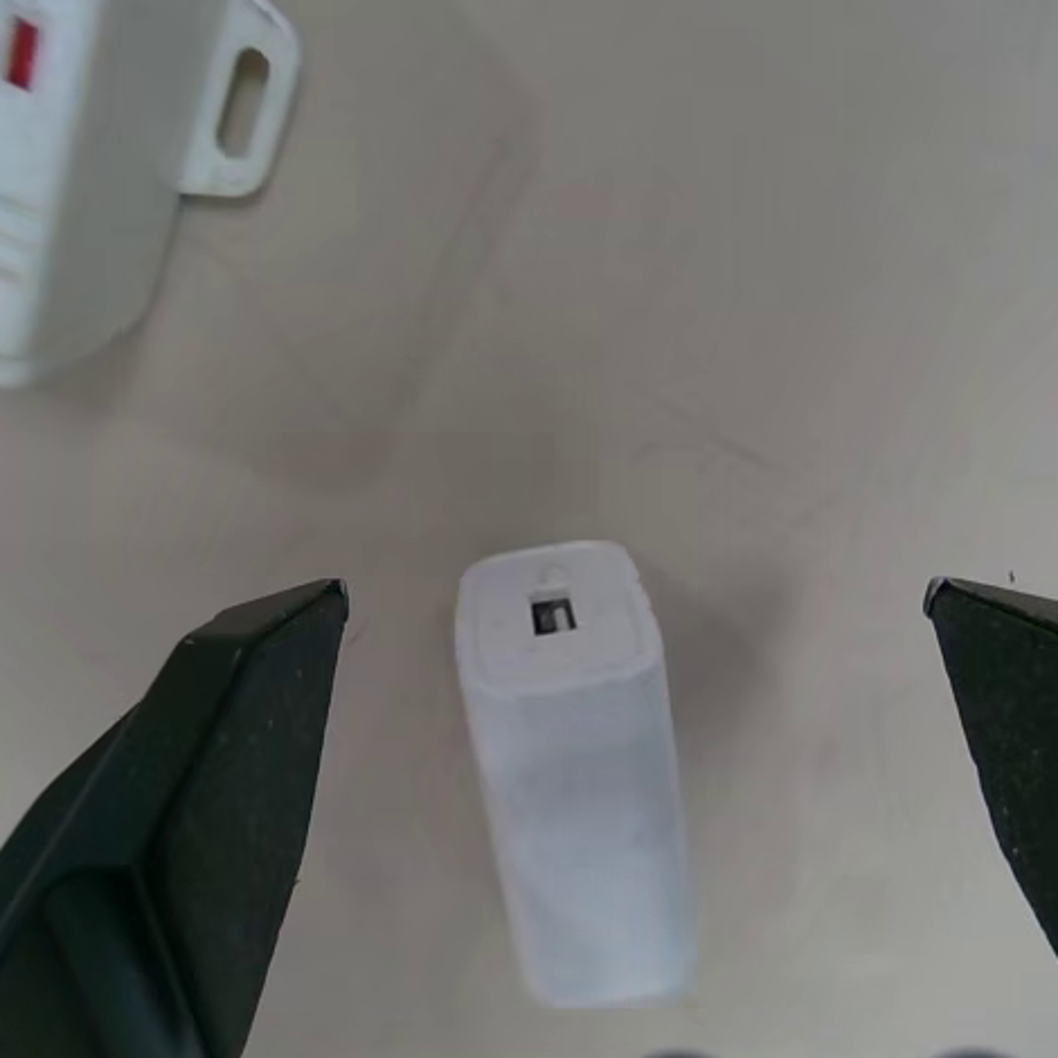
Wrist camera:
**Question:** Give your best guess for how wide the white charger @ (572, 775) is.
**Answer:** 2.3 centimetres.

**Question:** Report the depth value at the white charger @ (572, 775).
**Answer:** 10.1 centimetres.

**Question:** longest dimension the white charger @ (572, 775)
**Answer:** 5.9 centimetres.

